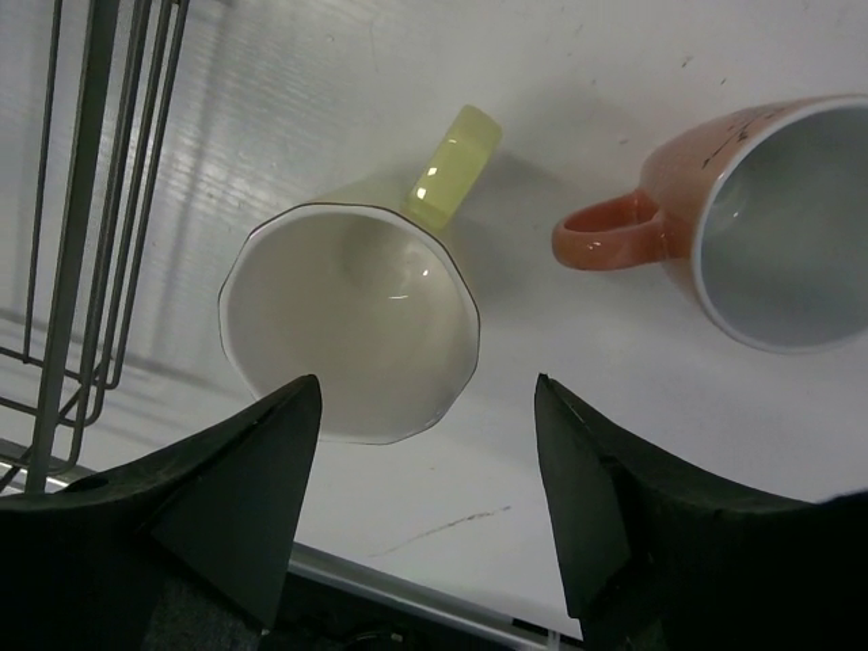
<question>If the salmon-pink handled mug seen at <780, 224> were knocked straight sideways toward the closer of the photo's left and right edges, which edge would it head for, right or left?</question>
<answer>right</answer>
<question>If a scanner read this picture from top to bottom, which of the pale yellow handled mug seen at <350, 323> or the salmon-pink handled mug seen at <780, 224> would get scanned last?</question>
<answer>the pale yellow handled mug</answer>
<question>If something were placed exactly halfway between the pale yellow handled mug seen at <350, 323> and the salmon-pink handled mug seen at <780, 224>, would it appear to the right of the pale yellow handled mug seen at <350, 323>?</question>
<answer>yes</answer>
